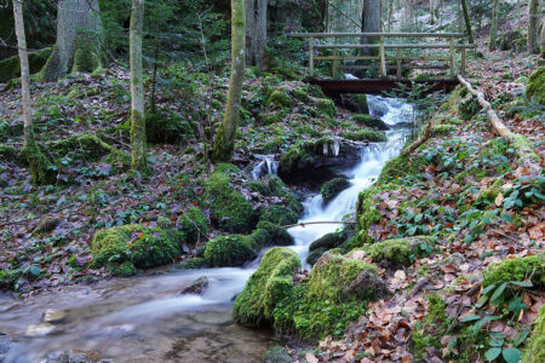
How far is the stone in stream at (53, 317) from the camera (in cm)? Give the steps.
Edge pixels: (42, 315), (66, 317)
Real size ~ 29.7 cm
Size in pixels = sqrt((66 - 42)**2 + (317 - 315)**2) = 24 px
Focal length ~ 390 px
Distance from the camera = focal length * real size / size in pixels = 390 * 29.7 / 24 = 482.6 cm
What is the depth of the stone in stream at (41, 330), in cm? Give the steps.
Edge pixels: (24, 332), (57, 328)
Real size ~ 38.3 cm
Size in pixels = sqrt((57 - 24)**2 + (332 - 328)**2) = 33 px
Distance from the camera = focal length * real size / size in pixels = 390 * 38.3 / 33 = 452.6 cm
